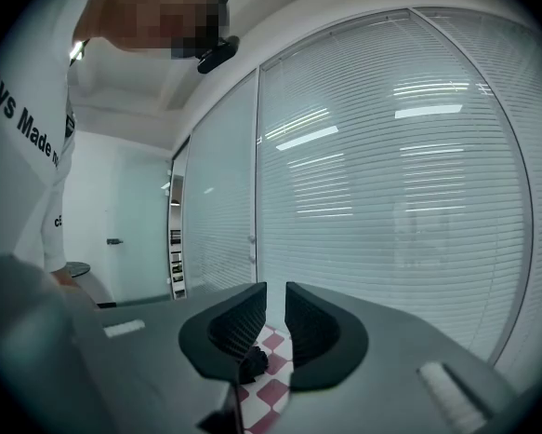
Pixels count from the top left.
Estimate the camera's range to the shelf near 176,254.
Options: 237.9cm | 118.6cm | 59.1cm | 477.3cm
237.9cm
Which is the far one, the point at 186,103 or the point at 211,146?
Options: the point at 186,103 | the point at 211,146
the point at 186,103
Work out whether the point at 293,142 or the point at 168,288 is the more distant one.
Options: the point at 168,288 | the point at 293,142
the point at 168,288
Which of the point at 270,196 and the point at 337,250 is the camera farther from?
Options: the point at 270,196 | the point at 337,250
the point at 270,196
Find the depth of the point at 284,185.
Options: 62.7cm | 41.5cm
62.7cm
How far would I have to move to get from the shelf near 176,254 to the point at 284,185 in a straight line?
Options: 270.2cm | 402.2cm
270.2cm
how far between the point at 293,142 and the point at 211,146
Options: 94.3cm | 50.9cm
94.3cm
